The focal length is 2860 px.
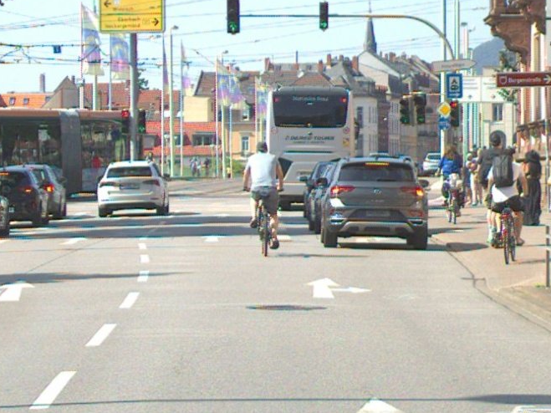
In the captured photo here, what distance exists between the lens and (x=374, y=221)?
48971 mm

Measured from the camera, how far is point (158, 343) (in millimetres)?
23973

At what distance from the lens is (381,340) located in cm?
2413

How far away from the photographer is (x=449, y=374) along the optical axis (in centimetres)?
2079

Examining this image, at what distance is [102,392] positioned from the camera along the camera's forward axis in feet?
63.6

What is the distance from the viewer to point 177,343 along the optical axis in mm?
23933

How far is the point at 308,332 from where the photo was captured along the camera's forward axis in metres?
25.1

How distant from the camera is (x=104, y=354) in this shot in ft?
75.9

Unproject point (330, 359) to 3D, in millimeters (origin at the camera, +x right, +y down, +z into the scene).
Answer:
(427, 1170, 22028)

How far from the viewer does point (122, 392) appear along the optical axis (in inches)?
774
